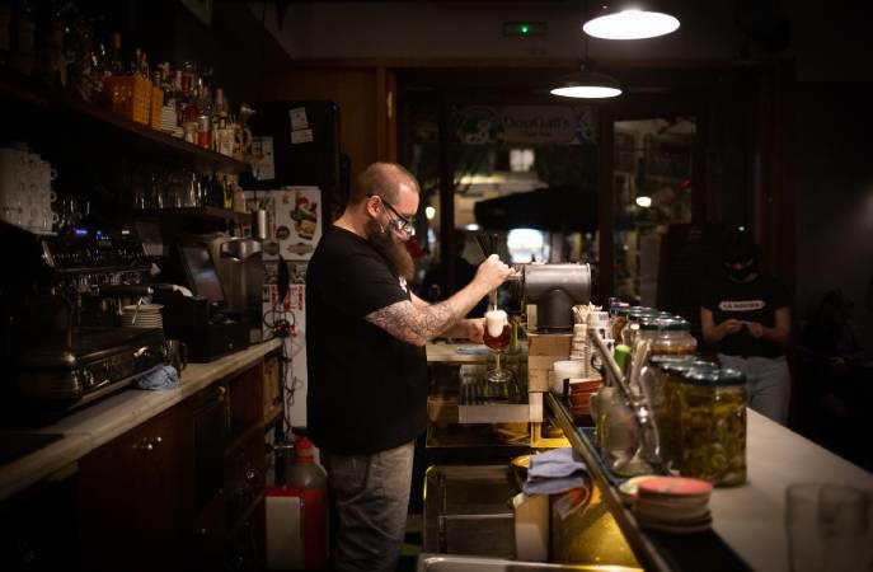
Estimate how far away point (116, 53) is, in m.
3.32
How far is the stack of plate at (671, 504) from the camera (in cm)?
142.2
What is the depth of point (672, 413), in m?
1.72
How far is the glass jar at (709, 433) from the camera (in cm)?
160.7
